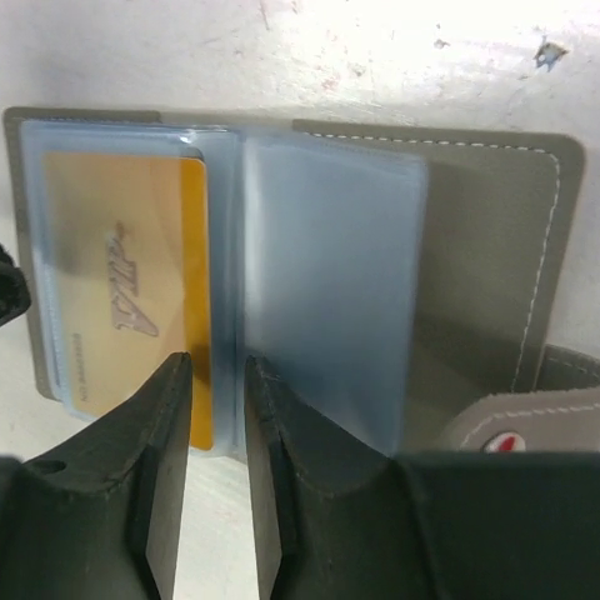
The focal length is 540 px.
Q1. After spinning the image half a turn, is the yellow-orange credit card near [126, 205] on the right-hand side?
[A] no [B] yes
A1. [B] yes

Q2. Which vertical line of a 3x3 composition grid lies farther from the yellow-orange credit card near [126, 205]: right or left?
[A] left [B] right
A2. [B] right

